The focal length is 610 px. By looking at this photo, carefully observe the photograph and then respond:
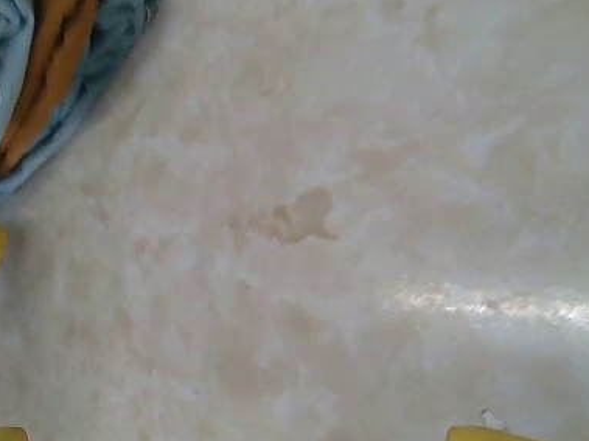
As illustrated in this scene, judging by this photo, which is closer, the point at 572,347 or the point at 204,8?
the point at 572,347

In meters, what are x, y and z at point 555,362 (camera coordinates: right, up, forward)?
(0.092, -0.051, 0.226)

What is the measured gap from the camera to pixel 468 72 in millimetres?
260

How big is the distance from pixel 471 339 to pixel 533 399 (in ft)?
0.102

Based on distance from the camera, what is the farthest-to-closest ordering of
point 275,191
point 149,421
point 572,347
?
point 149,421 → point 275,191 → point 572,347

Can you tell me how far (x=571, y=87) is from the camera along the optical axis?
23.2 centimetres

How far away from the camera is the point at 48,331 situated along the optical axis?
493 millimetres

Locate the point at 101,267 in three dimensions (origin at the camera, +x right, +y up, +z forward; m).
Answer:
(-0.144, -0.035, 0.445)

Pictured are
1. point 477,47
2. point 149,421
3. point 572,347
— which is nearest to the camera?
point 572,347

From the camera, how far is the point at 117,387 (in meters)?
0.415

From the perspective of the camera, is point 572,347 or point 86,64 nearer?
point 572,347

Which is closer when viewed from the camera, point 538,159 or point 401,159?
point 538,159

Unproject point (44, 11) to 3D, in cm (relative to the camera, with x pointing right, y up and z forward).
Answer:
(-15.9, 13.3, 37.6)

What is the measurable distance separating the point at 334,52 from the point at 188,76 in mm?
121

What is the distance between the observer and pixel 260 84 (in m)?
0.346

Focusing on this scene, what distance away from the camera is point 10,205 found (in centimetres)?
57.3

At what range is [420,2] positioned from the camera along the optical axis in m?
0.280

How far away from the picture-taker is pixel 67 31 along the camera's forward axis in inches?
15.19

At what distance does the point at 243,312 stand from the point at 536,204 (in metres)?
0.165

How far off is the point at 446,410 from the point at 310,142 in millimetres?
144

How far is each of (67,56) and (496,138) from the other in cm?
28.5

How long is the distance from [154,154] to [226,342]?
5.65 inches

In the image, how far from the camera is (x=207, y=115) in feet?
1.232
